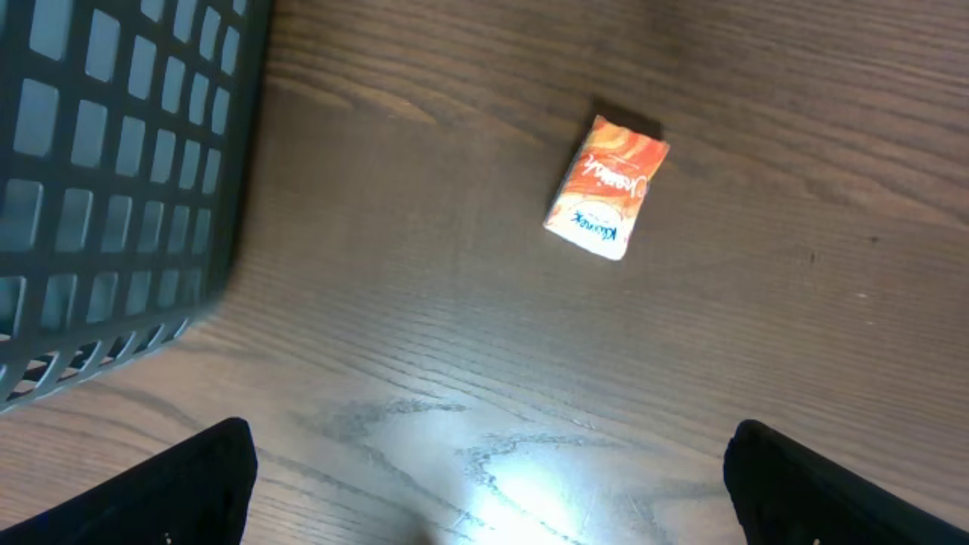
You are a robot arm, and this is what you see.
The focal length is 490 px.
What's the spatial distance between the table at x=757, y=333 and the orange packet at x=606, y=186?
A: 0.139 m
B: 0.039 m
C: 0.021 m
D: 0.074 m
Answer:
A
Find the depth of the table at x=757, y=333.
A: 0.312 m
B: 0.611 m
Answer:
A
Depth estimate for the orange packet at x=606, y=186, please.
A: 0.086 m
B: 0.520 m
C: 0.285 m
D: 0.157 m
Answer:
C
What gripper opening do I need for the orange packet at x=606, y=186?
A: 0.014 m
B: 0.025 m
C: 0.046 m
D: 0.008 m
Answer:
C
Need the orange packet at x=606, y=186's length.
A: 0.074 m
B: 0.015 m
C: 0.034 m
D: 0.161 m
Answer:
A
